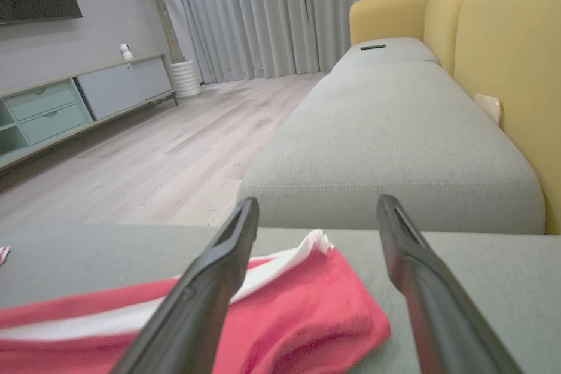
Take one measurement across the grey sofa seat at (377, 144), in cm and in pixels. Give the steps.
Real size ≈ 50.1 cm
Edges: (269, 142), (517, 148)
Size in the image = √((517 − 269)² + (148 − 142)²) = 248 px
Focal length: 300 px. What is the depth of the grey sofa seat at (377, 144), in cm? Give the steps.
Depth = focal length × real size ÷ size in the image = 300 × 50.1 ÷ 248 = 60.6 cm
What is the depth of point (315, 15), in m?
3.25
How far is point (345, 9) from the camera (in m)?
3.17
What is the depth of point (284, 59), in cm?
354.8
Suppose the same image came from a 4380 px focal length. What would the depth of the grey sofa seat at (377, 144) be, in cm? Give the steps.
Depth = focal length × real size ÷ size in the image = 4380 × 50.1 ÷ 248 = 884.8 cm
